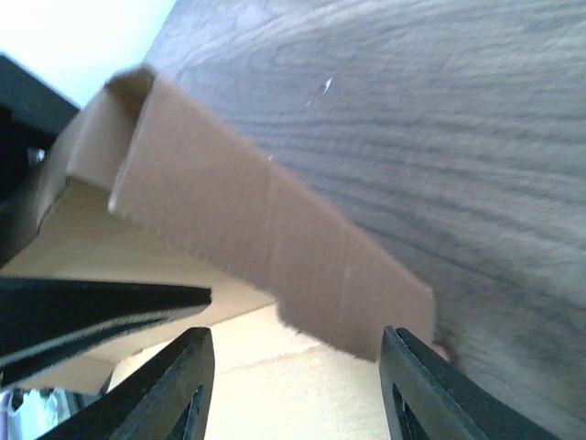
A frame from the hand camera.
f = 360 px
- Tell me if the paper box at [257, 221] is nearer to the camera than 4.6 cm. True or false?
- False.
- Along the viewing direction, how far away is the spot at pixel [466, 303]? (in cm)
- 13.8 cm.
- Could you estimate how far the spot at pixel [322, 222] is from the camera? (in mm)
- 100 mm.
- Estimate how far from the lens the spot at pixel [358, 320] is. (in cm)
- 10.6 cm.
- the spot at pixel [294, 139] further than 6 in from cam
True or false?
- True.
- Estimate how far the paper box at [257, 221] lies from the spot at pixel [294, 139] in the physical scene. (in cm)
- 17.4 cm.
